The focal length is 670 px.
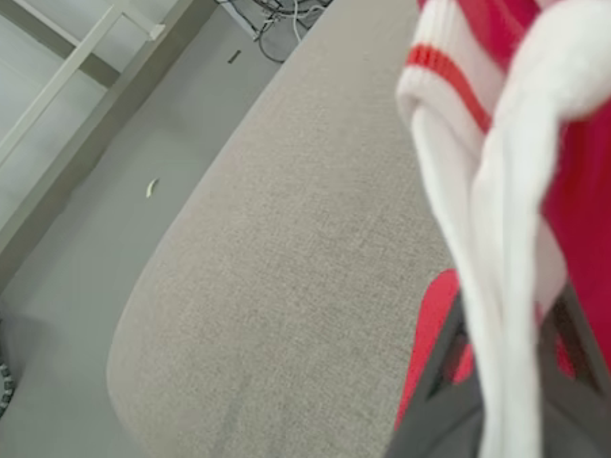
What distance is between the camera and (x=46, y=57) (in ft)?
7.53

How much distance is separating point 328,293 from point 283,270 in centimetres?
5.9

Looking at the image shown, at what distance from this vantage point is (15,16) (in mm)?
2230

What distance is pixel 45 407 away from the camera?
172.7 cm

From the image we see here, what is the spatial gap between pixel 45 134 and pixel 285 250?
2.12 metres

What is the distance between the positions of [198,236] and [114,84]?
193.5 centimetres

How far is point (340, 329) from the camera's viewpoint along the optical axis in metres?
0.33

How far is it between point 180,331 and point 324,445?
20.8cm

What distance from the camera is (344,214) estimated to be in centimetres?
38.1

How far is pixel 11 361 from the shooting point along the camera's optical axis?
6.800 feet

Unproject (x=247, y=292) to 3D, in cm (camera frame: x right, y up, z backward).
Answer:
(-3.3, -3.8, -43.3)

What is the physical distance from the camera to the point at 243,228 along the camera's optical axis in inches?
19.25

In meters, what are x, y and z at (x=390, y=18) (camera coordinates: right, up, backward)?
(0.064, 0.165, -0.516)

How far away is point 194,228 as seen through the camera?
569 mm

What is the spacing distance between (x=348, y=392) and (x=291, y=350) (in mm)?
62

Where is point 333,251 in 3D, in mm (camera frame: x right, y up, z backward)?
(16, -12, -370)

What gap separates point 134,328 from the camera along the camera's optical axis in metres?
0.57

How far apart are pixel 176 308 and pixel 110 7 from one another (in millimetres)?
1957
